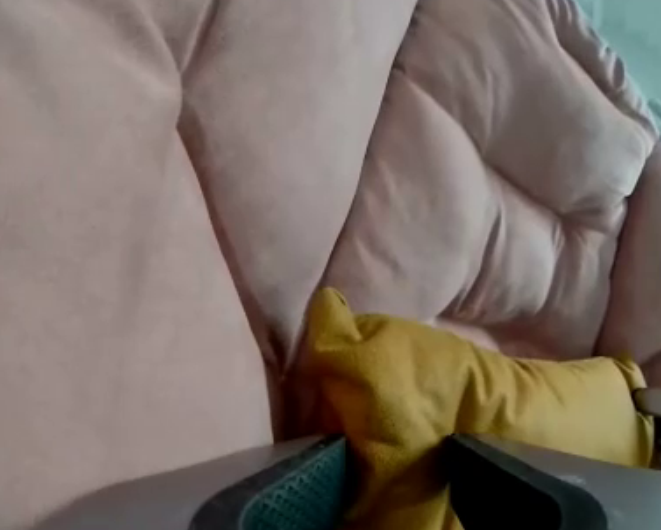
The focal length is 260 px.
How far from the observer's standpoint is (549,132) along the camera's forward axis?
0.588 ft

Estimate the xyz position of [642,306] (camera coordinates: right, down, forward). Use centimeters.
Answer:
(35.7, 3.3, 17.5)

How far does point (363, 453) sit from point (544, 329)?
264mm

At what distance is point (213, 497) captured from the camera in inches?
1.93

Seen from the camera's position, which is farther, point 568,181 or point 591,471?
point 568,181

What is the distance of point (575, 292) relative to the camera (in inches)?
8.28

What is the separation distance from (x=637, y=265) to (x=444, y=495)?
1.124 feet

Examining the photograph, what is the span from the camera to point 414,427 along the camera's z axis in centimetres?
7.9

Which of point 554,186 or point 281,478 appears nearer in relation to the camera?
point 281,478

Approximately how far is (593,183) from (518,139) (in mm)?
107

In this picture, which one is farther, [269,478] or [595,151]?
[595,151]

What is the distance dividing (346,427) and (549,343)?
10.81 inches

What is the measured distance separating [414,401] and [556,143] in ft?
0.852

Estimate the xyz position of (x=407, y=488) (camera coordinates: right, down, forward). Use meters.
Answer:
(0.024, 0.081, 0.073)

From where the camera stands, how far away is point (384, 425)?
0.260ft

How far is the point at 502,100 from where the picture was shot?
0.572 ft

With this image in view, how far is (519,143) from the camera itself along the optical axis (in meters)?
0.189

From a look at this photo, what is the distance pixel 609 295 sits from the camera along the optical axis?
0.206 m

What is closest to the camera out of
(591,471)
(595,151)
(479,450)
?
(591,471)

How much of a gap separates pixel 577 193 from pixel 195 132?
31.9 centimetres

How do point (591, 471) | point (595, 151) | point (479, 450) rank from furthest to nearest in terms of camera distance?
point (595, 151)
point (479, 450)
point (591, 471)

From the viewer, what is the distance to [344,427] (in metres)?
0.088

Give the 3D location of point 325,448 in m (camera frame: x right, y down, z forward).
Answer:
(-0.004, 0.058, 0.074)
